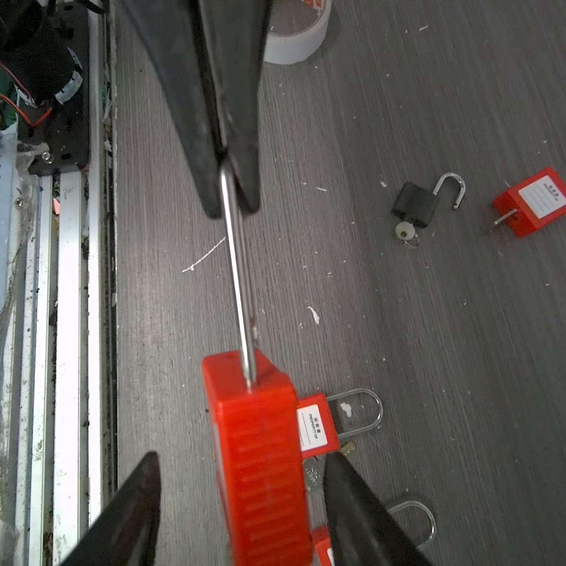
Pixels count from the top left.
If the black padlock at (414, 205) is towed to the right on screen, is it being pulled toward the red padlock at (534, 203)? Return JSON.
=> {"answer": "yes"}
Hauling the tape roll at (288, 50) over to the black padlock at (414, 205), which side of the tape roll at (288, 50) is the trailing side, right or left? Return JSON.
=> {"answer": "left"}
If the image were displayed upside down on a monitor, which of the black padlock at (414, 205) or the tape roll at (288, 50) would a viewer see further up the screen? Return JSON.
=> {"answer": "the black padlock"}
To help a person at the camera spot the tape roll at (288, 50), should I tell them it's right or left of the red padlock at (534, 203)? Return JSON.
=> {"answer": "left"}
